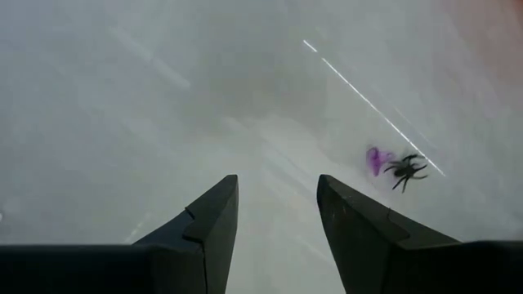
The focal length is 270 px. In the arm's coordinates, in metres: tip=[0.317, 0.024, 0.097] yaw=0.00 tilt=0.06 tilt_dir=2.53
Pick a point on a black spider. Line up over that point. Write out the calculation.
Black spider: pixel (405, 168)
Spot straight below the gripper: (280, 128)
Gap right in the picture ≈ 0.104 m
Gap up in the picture ≈ -0.034 m
Picture right, in the arm's axes = (cos(yaw), sin(yaw)) = (cos(0.00), sin(0.00)) = (1.000, 0.000)
Picture up, in the arm's axes = (-sin(yaw), cos(yaw)) = (0.000, 1.000)
Move = gap right × picture right + gap up × picture up = 0.104 × (1.000, 0.000) + (-0.034) × (0.000, 1.000) = (0.104, -0.034) m
New position = tip + move = (0.317, 0.024) + (0.104, -0.034) = (0.421, -0.010) m
Distance to move = √(0.104² + (-0.034)²) = 0.109 m
Already lined up (within 0.02 m)? 0.109 ≥ 0.02, so no
